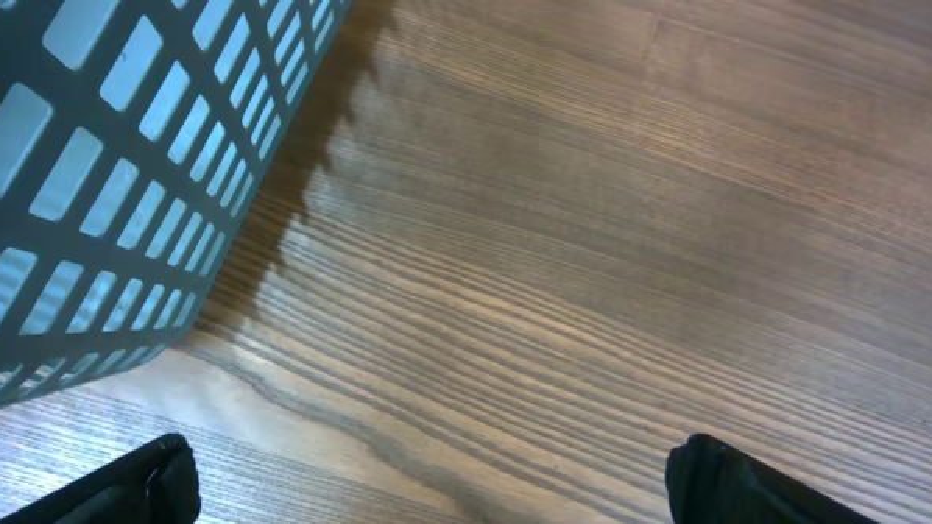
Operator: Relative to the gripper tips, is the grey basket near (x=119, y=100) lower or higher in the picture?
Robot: Higher
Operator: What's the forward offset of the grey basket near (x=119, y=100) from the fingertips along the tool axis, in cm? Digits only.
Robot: 9
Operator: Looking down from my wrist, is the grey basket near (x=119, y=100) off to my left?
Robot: Yep
